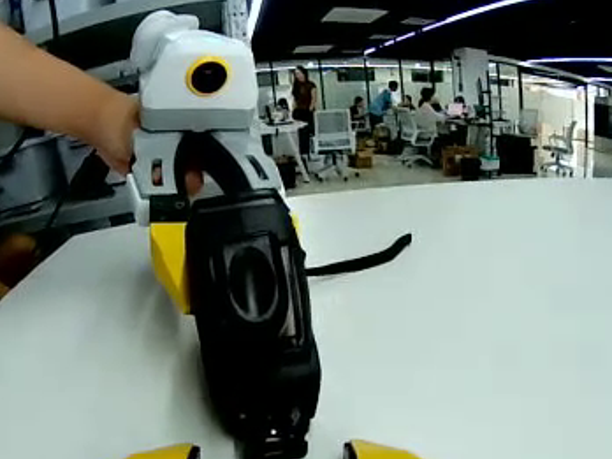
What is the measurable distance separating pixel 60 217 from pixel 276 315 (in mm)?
1037

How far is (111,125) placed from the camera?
260 mm

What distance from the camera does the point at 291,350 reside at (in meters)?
0.128

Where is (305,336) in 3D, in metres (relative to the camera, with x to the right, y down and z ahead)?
(0.000, 0.039, 0.132)

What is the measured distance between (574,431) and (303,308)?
0.127 m

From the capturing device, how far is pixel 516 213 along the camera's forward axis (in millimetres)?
394

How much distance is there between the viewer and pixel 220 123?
0.787 ft

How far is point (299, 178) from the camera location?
4.183 meters

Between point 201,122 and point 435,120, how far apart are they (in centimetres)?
501.8

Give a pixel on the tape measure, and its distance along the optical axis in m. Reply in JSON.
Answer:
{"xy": [254, 315], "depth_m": 0.126}

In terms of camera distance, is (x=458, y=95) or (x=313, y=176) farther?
(x=458, y=95)

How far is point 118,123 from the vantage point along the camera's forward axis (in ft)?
0.849

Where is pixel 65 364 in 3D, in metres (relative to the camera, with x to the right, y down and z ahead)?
(-0.142, 0.078, 0.177)

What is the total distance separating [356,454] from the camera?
9.2cm

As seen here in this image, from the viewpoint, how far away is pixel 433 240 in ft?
1.071

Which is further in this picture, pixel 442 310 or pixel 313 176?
pixel 313 176

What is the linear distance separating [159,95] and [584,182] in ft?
2.438
